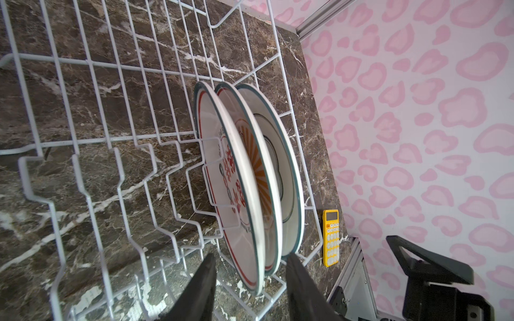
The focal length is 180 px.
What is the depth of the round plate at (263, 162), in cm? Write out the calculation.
Actual size: about 12.8 cm
Edges: (232, 86), (279, 258)
Size in the image = sqrt((279 - 232)^2 + (258 - 86)^2) = 178 px
Distance = focal length * actual size / size in the image = 180 * 12.8 / 178 = 12.9 cm
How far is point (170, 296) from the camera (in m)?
0.231
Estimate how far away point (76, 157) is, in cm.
19.1
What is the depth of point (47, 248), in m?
0.170
